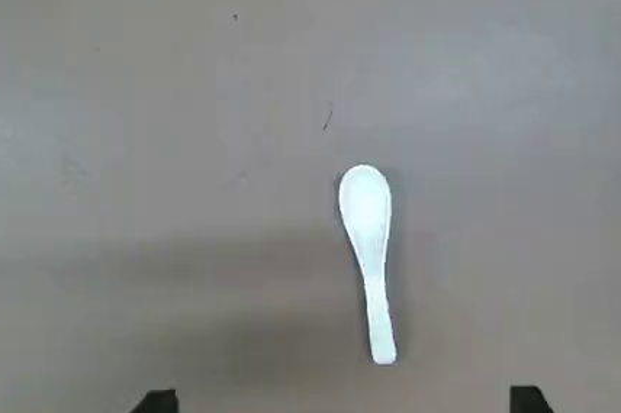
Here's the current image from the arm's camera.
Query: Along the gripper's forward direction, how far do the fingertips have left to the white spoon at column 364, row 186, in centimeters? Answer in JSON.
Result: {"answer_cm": 24.1}
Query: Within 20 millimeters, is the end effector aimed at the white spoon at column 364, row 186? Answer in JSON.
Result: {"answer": false}
